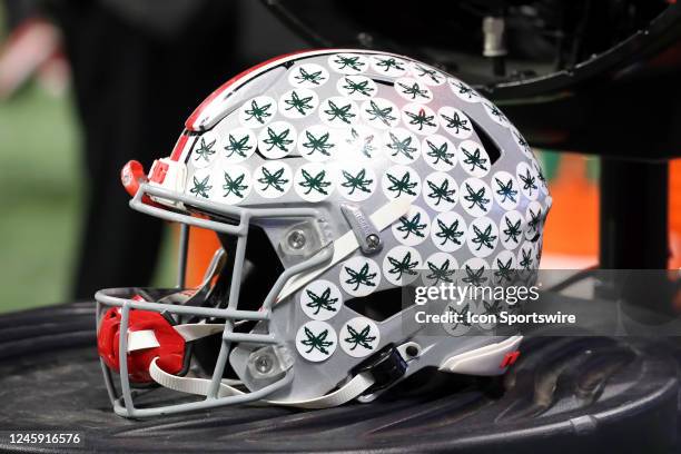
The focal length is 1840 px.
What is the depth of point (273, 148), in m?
1.400
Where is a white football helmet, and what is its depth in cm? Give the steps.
Position in the image: (326, 237)
Opposite edges: (102, 367), (513, 127)
Span in pixels = sqrt((513 - 102)^2 + (367 - 127)^2) = 476 px
True span ≈ 36.4 cm
Distance from the camera = focal length * true span / span in pixels = 1840 * 36.4 / 476 = 140.7 cm
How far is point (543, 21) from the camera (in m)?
1.822
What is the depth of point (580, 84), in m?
1.599
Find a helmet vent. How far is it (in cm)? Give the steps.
Position in the image: (383, 303)
Opposite edges: (346, 306), (413, 297)
Span in pixels = sqrt((413 - 346)^2 + (306 - 297)^2) = 68 px
True span ≈ 5.2 cm
Distance from the camera = focal length * true span / span in pixels = 1840 * 5.2 / 68 = 140.7 cm
